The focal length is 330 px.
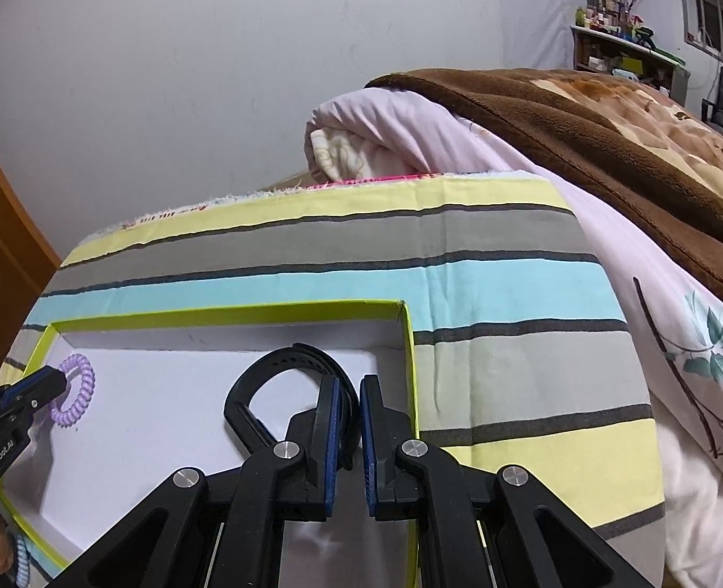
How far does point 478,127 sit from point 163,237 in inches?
15.16

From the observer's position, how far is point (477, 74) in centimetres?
42.9

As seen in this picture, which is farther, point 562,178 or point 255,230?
point 562,178

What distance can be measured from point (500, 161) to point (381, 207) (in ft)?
0.609

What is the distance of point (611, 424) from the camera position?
0.348ft

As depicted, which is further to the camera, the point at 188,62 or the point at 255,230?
the point at 188,62

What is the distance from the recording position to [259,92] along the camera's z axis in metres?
0.944

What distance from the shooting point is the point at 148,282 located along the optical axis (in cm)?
22.9

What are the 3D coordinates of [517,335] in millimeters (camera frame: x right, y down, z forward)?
(77, 20, 146)

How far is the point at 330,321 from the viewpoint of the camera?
14.6 centimetres

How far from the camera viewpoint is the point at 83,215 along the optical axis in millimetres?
892

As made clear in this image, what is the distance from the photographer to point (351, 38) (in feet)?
3.040

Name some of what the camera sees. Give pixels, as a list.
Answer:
- black band [264, 372]
- brown blanket [609, 128]
- pale blue spiral tie [20, 562]

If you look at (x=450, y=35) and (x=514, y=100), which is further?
(x=450, y=35)

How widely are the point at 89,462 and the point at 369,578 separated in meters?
0.176

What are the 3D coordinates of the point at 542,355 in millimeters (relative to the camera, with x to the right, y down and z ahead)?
(87, 29, 136)

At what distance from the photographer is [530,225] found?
0.198 meters
